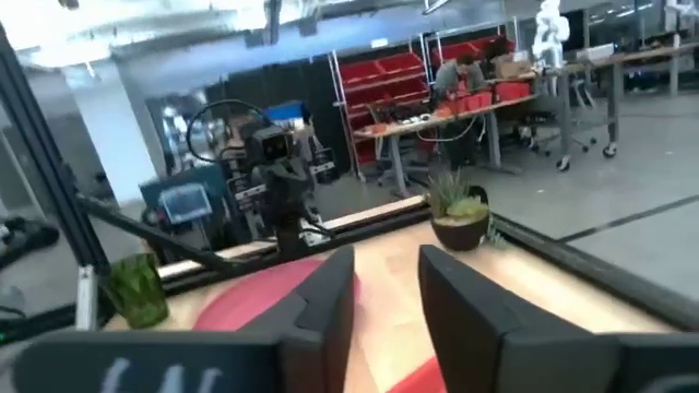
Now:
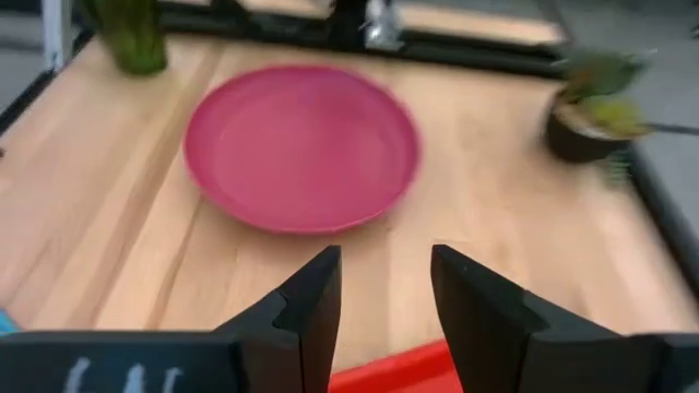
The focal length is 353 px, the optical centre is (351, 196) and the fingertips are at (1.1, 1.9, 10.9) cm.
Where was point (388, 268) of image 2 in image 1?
[364, 356]
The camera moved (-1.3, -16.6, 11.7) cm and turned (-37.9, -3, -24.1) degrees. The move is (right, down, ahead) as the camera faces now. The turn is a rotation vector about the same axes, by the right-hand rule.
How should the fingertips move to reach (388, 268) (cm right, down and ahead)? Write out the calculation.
Same point in image 1: (364, 356)
Lens distortion: small
With the camera's turn undone = (364, 356) rotated by (37.9, 3, 24.1) degrees = (367, 114)
Shift in y = 114 − 268 = -154 px
Pixels from centre = 114 − 196 = -82 px
Depth = (focal length × move down − pixels from centre × move ahead) / shift = (353 × (-16.6) − (-82) × 11.7) / (-154) = (-5859.8 − (-959.4)) / (-154) = -4900.4 / (-154) = 31.8 cm
Right of the camera = (x − centre x) × depth / focal length = (388 − 351) × 31.8 / 353 = 3.3 cm
Down from the camera = (y − centre y) × depth / focal length = (268 − 196) × 31.8 / 353 = 6.5 cm
Offset = (right, down, depth) − fingertips = (3.3, 6.5, 31.8) − (1.1, 1.9, 10.9) = (2.2, 4.6, 20.9) cm
Between the fingers? no
